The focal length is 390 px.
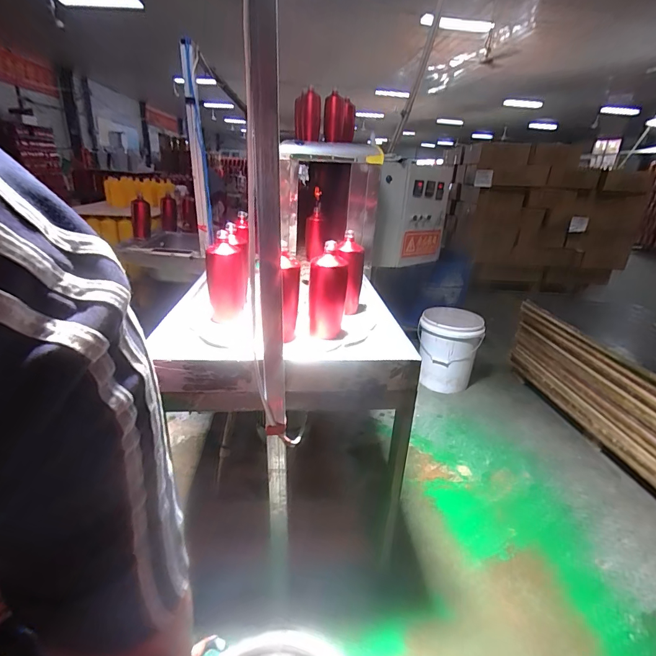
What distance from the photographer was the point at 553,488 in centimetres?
138.9

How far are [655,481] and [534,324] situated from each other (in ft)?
2.745

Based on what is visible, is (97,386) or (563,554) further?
(563,554)

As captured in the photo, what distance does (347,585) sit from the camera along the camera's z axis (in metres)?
1.055

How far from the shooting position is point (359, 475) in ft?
4.625

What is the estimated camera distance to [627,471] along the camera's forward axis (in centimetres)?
141.9

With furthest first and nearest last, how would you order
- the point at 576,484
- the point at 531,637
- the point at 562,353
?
1. the point at 562,353
2. the point at 576,484
3. the point at 531,637

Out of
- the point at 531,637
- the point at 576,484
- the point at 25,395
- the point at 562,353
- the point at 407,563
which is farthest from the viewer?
the point at 562,353

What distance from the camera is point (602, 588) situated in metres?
1.065

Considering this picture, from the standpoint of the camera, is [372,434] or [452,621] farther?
[372,434]

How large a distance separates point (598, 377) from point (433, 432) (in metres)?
0.692

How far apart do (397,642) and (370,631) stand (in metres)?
0.066

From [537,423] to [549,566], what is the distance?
0.752 metres

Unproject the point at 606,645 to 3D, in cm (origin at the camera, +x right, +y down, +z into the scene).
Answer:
(66.9, 76.5, 93.9)

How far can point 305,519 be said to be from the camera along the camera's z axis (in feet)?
4.100

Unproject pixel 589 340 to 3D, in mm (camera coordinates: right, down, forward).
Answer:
(1075, 52, 1602)

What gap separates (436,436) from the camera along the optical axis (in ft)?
5.431

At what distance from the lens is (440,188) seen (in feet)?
6.300

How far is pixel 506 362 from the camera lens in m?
2.256

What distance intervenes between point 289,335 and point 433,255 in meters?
1.446

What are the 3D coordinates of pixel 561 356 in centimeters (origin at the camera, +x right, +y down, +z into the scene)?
(107.2, 13.2, 179.2)

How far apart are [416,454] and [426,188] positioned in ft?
3.954

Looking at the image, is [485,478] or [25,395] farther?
[485,478]
